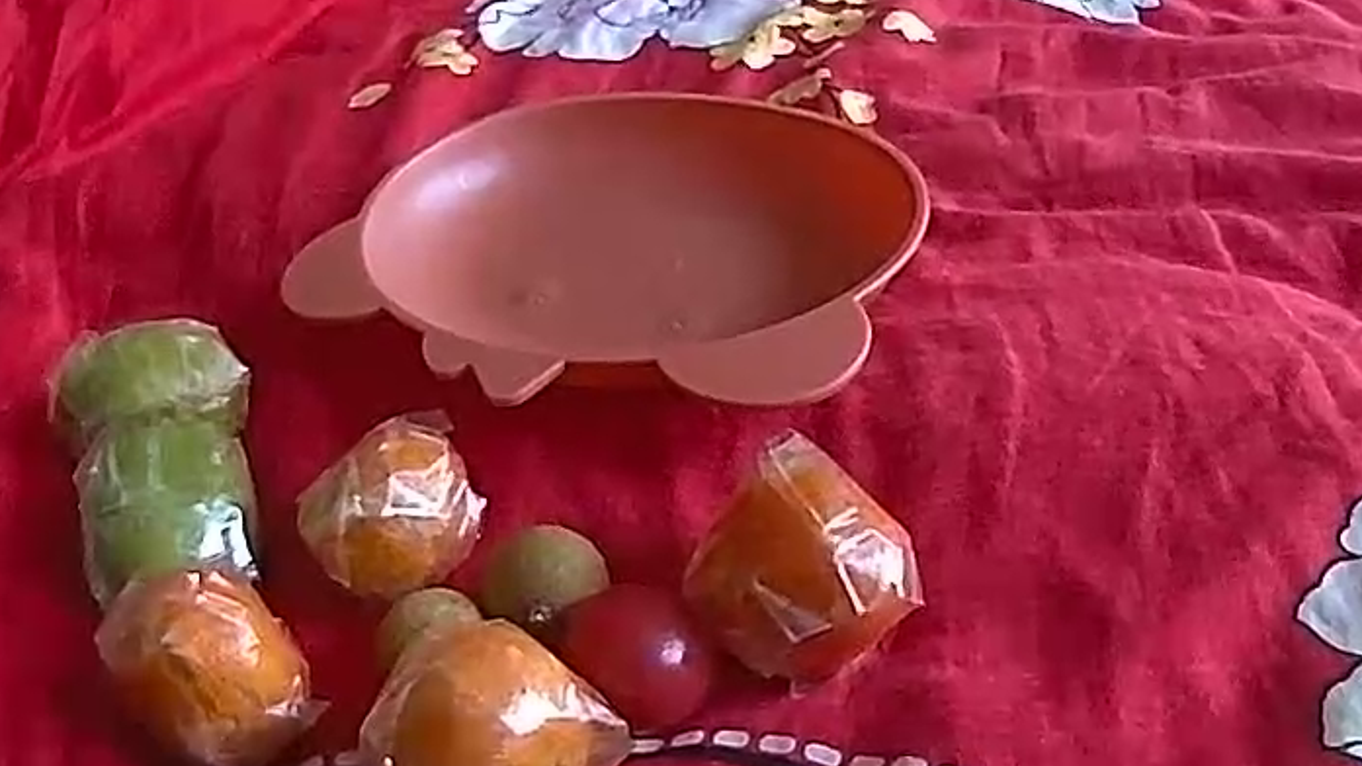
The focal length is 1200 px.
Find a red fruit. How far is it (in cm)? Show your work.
Position in the image: (632, 645)
Opposite edges: (589, 598), (699, 708)
Size in the image = √((699 − 589)² + (708 − 598)²) = 156 px
Physical size ≈ 3.0 cm
Distance from the camera = focal length × physical size / size in the image = 1200 × 3.0 / 156 = 23.1 cm
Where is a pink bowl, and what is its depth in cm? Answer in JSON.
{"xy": [696, 239], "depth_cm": 33.7}
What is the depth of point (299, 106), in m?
0.408
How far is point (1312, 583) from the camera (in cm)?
22.3
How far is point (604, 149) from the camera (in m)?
0.356
